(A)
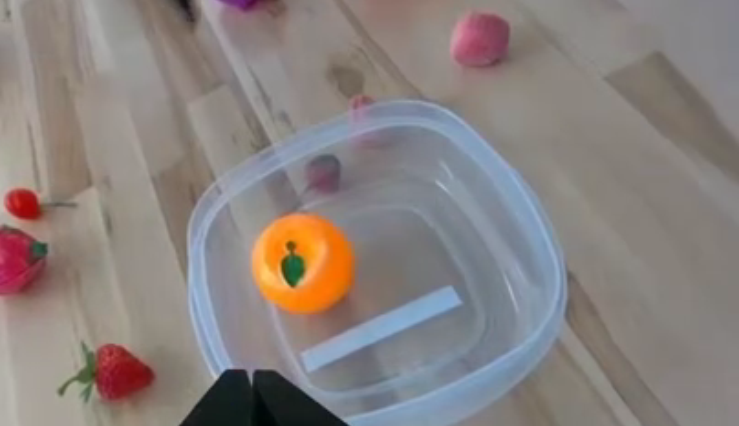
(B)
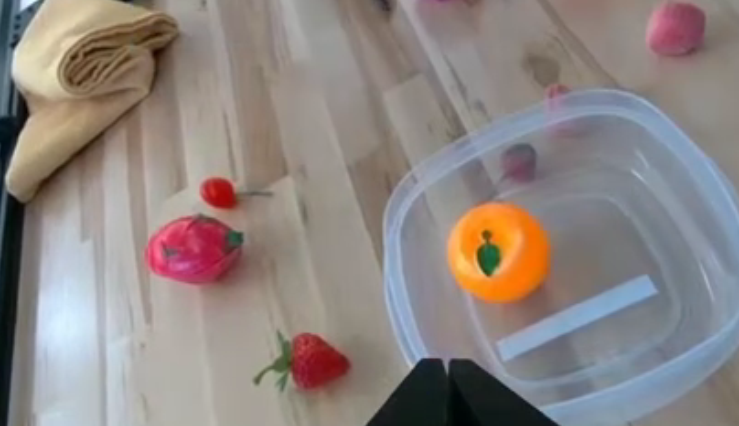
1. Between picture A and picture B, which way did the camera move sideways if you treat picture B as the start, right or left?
right
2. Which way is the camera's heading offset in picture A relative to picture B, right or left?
right
